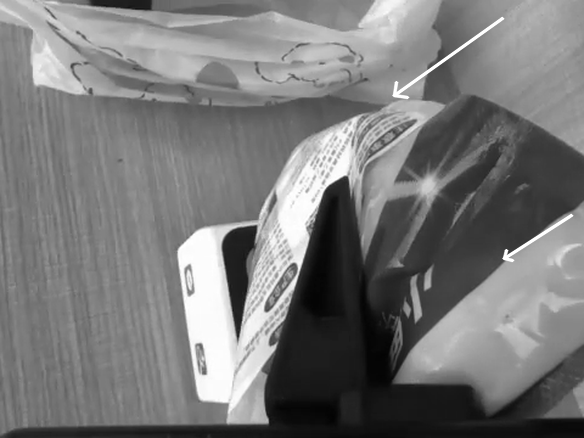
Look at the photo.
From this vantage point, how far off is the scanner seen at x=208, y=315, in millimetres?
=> 229
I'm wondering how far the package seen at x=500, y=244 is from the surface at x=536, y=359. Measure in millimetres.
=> 19
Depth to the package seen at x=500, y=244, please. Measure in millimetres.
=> 62
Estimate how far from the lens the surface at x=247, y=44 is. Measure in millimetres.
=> 265
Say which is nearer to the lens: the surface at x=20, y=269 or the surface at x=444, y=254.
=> surface at x=444, y=254
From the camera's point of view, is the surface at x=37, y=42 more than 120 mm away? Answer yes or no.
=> Yes.
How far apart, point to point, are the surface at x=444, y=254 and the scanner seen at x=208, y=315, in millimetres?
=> 182
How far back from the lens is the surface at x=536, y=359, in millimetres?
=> 58
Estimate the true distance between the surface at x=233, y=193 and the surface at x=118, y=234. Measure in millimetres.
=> 81
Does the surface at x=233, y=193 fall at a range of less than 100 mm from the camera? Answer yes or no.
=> No.
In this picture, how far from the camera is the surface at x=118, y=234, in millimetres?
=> 263
